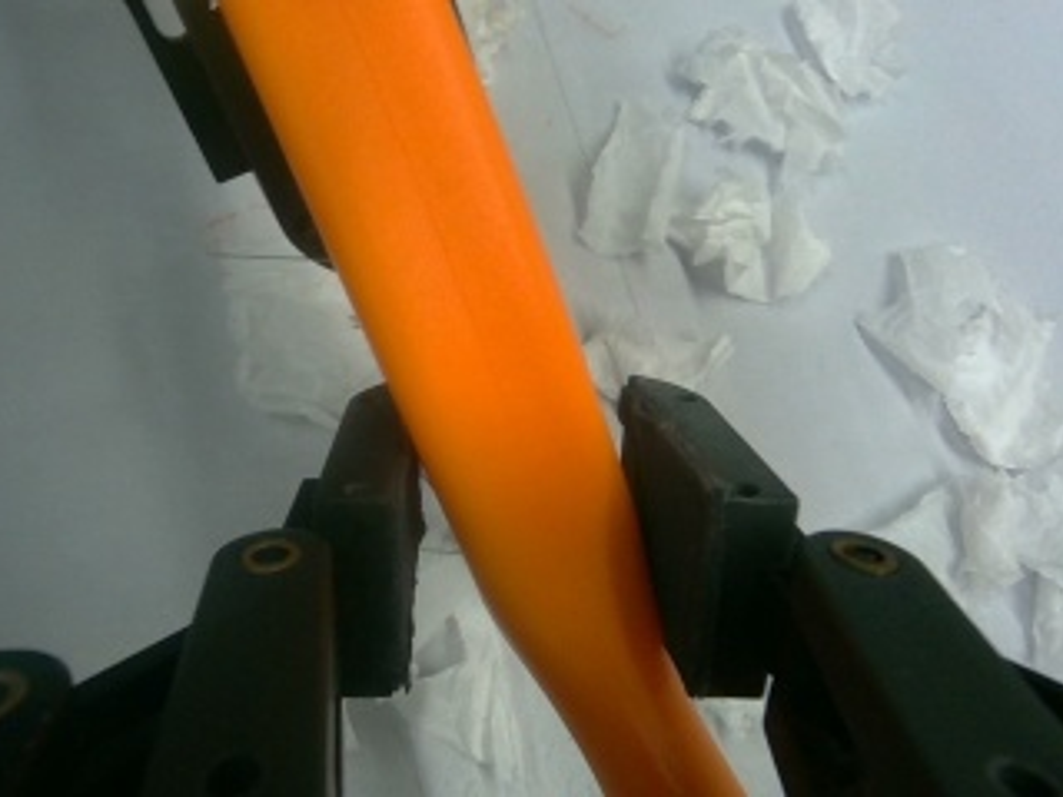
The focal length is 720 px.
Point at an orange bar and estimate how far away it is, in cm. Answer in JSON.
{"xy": [357, 61], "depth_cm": 6.8}
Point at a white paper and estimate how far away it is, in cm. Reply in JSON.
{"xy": [968, 340], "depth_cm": 22.5}
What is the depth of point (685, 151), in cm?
23.3
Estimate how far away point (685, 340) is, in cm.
21.2
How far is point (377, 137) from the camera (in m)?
0.070
